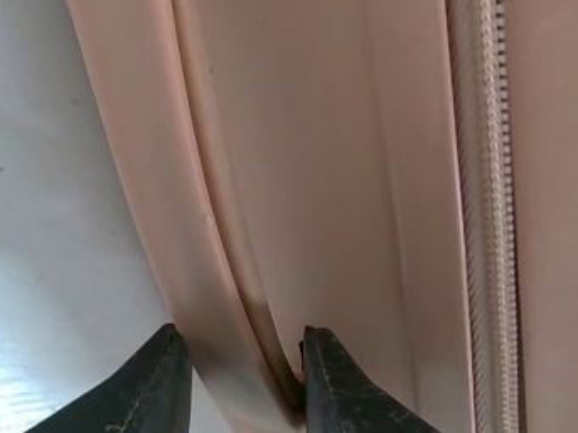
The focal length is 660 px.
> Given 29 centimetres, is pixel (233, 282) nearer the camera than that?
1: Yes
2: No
1
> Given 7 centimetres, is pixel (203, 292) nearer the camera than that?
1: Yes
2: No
2
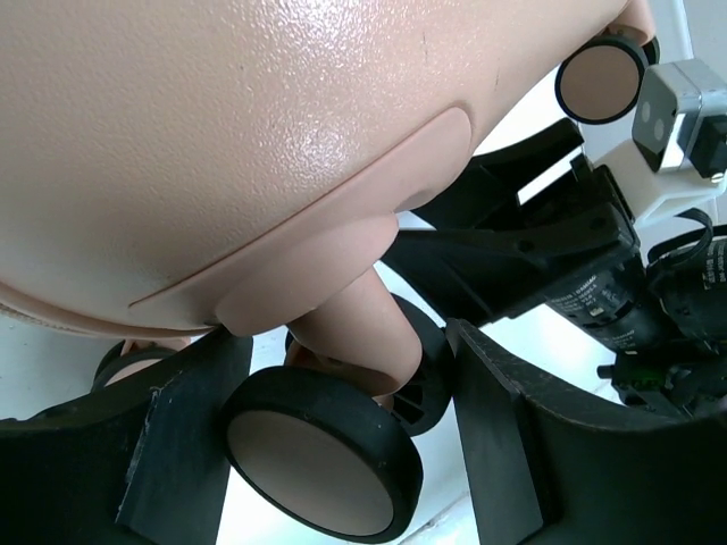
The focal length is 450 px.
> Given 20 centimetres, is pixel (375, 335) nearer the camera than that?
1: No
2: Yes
2
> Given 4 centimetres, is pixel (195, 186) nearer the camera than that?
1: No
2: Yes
1
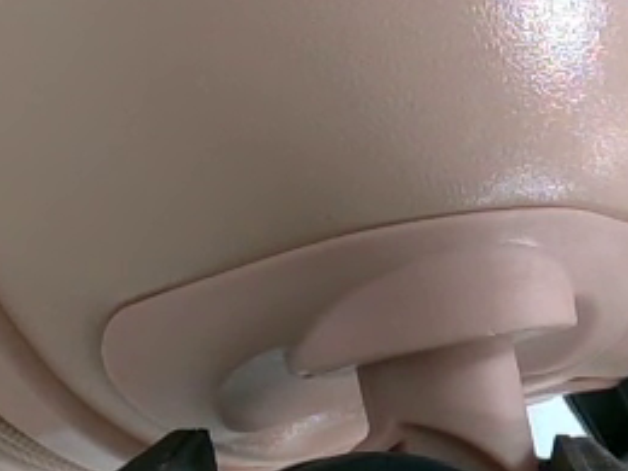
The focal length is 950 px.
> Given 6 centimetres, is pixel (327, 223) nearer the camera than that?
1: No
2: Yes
1
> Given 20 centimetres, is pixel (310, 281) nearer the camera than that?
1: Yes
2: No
1
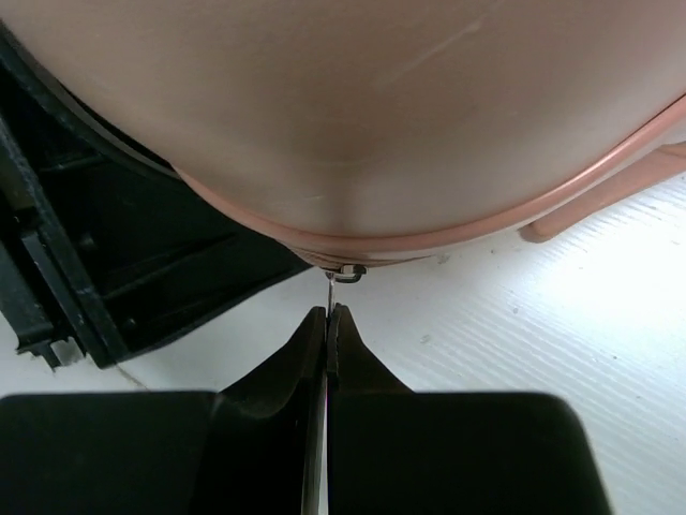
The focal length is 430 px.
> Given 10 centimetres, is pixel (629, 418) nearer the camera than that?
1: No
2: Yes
1
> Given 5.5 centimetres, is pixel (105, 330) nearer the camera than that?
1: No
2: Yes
1
